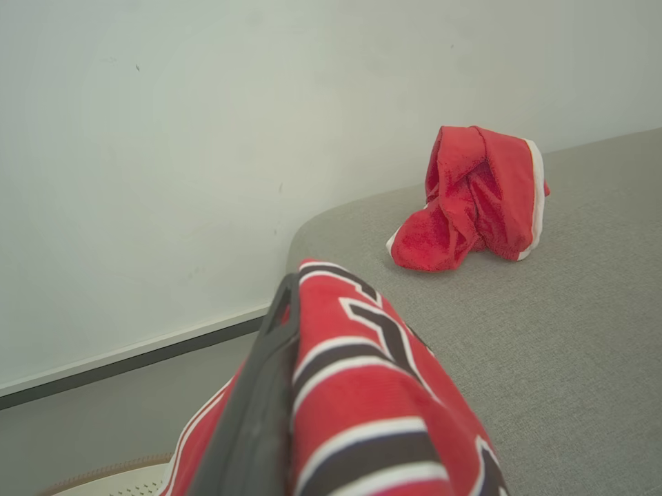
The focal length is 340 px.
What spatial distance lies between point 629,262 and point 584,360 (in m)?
0.140

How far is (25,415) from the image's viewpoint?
2.094 feet

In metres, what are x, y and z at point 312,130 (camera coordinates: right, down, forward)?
(-0.035, -0.223, 0.661)

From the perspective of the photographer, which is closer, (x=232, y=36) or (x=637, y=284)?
(x=637, y=284)

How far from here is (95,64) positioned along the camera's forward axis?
19.99 inches

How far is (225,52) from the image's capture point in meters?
0.559

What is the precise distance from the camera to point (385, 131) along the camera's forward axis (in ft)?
2.316

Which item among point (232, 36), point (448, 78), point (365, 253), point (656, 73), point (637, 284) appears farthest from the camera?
point (656, 73)

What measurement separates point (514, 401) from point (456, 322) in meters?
0.085

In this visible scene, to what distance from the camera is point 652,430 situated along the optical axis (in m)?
0.229

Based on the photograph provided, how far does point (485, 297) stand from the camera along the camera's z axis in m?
0.337

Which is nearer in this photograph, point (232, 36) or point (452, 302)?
point (452, 302)

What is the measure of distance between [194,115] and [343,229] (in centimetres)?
33.2

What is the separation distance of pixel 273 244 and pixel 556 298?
1.794ft

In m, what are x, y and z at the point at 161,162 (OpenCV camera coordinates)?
(-0.299, -0.152, 0.597)

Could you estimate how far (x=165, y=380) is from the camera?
700 millimetres

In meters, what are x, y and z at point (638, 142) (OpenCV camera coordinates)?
(0.529, -0.181, 0.593)

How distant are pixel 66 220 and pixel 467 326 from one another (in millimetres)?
670

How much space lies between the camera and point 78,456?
0.567m

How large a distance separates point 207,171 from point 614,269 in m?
0.610

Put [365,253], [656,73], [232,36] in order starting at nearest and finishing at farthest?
1. [365,253]
2. [232,36]
3. [656,73]

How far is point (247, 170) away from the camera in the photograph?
2.144 feet

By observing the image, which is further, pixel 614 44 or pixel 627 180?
pixel 614 44
